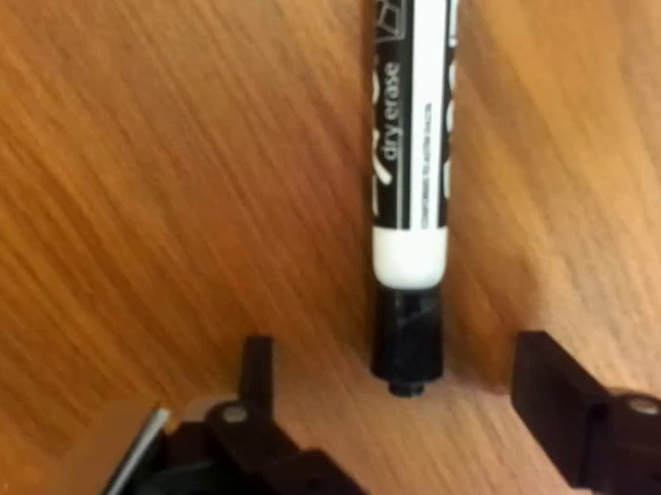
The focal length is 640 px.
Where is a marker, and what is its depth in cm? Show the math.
Pixel: (412, 180)
Endpoints: (371, 187), (450, 188)
Size in the image = sqrt((450 - 371)**2 + (188 - 187)**2) = 79 px
Physical size ~ 1.8 cm
Depth = focal length * physical size / size in the image = 640 * 1.8 / 79 = 14.6 cm
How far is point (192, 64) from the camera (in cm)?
15.2
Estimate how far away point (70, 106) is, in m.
0.154
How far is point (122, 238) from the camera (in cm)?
16.2
